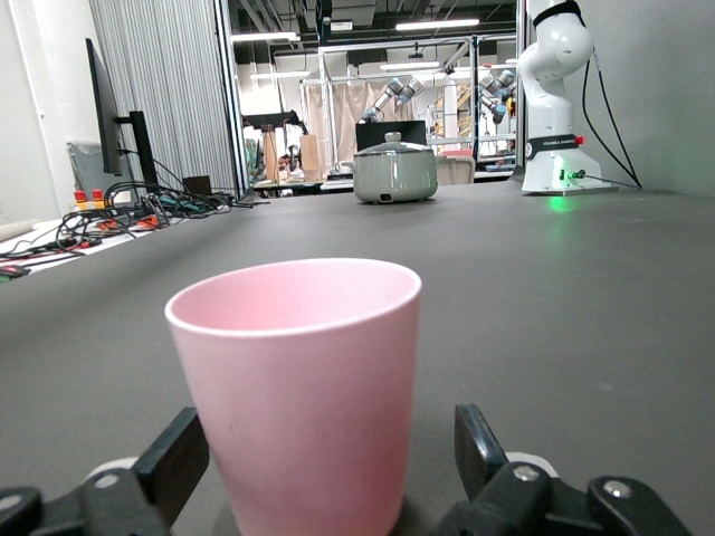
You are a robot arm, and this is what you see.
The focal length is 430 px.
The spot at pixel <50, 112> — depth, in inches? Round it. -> about 90 in
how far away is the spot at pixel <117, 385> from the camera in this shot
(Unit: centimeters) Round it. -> about 26 cm
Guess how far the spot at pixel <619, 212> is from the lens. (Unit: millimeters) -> about 752 mm
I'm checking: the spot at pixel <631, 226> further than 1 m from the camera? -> nope
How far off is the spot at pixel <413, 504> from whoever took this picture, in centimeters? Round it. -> about 15 cm
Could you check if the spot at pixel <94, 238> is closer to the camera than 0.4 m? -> nope
